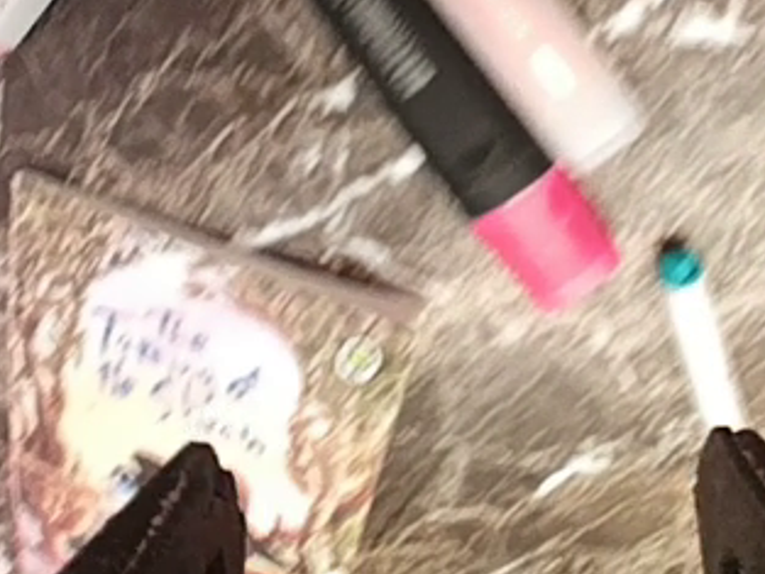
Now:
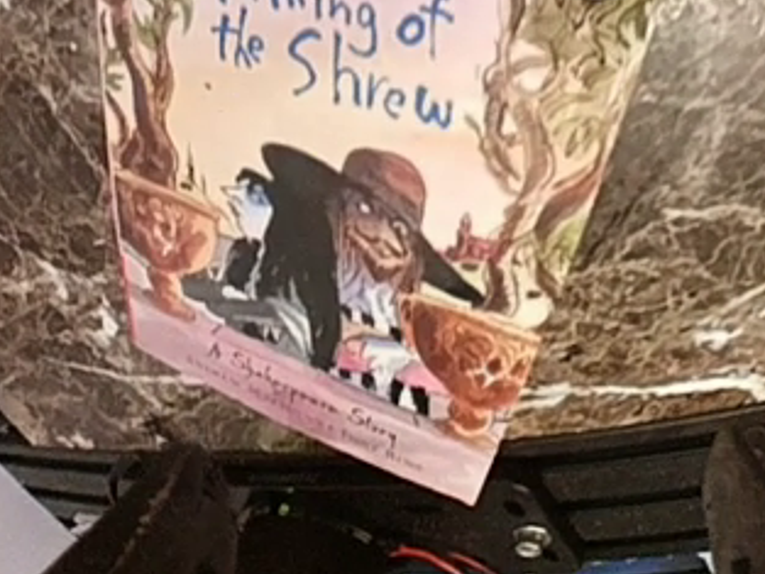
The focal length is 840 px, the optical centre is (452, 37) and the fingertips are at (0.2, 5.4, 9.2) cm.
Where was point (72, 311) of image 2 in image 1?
out of view
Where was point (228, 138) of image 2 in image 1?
[106, 444]
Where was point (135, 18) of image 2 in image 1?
[39, 353]
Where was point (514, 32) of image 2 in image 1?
[306, 398]
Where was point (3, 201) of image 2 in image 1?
out of view
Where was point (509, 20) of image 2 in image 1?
[303, 390]
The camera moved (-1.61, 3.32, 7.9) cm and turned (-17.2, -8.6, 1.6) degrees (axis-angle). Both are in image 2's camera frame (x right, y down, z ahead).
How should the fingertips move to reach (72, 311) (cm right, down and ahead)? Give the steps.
Match in image 1: out of view, so can't triangulate
Estimated depth ~ 27.6 cm
Right of the camera ~ -14.0 cm
Down from the camera ~ 10.1 cm
From the fingertips = (right, down, depth) - fingertips = (-14.0, 10.1, 27.6) - (0.2, 5.4, 9.2) = (-14.2, 4.7, 18.4) cm
Between the fingers? no
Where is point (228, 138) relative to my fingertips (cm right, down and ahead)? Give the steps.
Match in image 1: (106, 444)
Lens distortion: too large to triangulate
Estimated depth ~ 20.6 cm
Right of the camera ~ -5.7 cm
Down from the camera ~ 2.5 cm
From the fingertips = (right, down, depth) - fingertips = (-5.7, 2.5, 20.6) - (0.2, 5.4, 9.2) = (-5.9, -2.9, 11.4) cm
Between the fingers? no
